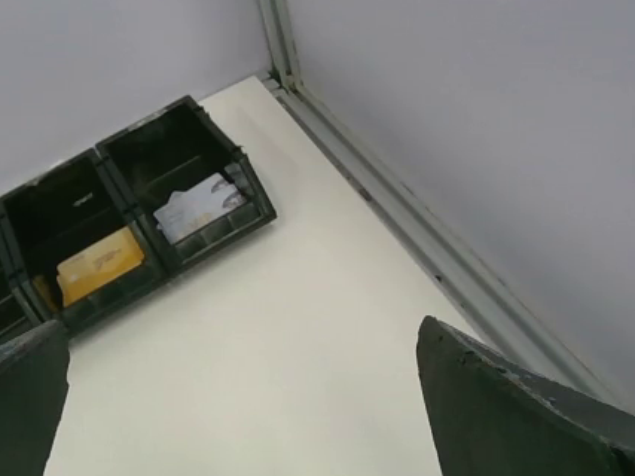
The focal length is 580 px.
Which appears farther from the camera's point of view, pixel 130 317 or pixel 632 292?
pixel 130 317

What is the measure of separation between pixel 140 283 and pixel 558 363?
1.215ft

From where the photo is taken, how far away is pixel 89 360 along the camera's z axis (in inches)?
20.96

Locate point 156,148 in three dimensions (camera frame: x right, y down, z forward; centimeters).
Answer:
(-18.2, -10.2, 64.8)

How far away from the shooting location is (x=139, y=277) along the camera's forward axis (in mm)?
541

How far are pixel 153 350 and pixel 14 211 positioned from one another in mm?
220

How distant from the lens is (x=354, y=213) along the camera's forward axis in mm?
601

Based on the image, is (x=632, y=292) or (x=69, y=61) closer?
(x=632, y=292)

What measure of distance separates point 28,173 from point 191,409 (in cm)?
44.5

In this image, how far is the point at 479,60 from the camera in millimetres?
447

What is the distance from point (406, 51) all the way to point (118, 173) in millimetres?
300

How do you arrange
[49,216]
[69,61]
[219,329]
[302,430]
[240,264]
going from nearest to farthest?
[302,430], [219,329], [240,264], [49,216], [69,61]

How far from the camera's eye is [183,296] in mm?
564

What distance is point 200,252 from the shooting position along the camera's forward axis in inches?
21.99

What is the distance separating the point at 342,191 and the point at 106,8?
355mm

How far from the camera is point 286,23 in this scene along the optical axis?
2.503ft

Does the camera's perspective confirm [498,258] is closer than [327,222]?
Yes

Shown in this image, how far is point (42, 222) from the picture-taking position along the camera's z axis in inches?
24.38

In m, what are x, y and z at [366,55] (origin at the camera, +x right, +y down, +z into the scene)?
(0.049, -0.187, 0.610)

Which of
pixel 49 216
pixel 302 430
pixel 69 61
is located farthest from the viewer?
pixel 69 61

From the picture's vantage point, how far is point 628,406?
0.470 meters

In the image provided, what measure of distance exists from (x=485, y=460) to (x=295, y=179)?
0.552 m

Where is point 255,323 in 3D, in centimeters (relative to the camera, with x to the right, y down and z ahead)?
(-5.8, 7.9, 53.2)
